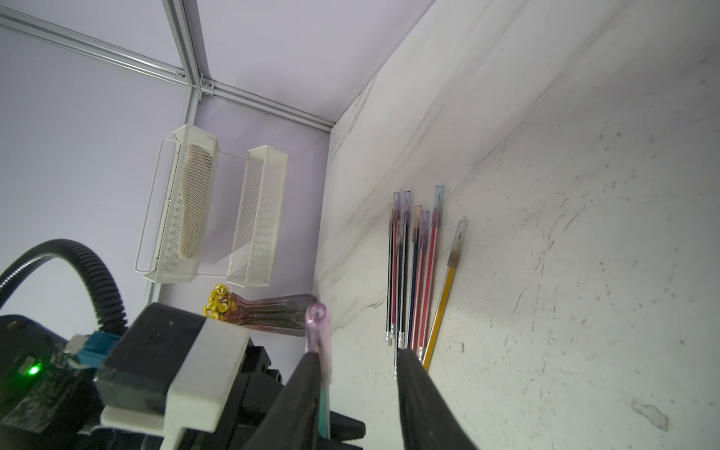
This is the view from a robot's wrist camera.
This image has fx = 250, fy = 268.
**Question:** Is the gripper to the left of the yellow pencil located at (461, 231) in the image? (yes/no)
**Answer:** Yes

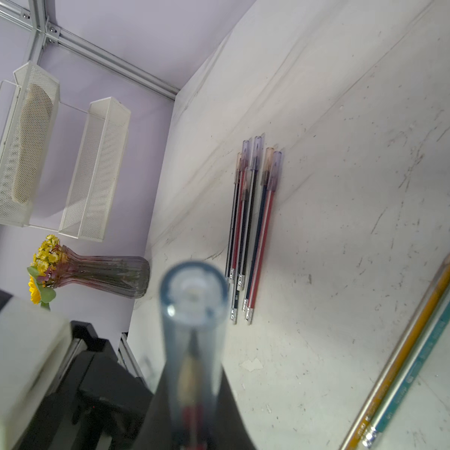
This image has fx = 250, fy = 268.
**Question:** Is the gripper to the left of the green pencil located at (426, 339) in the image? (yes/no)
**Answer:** Yes

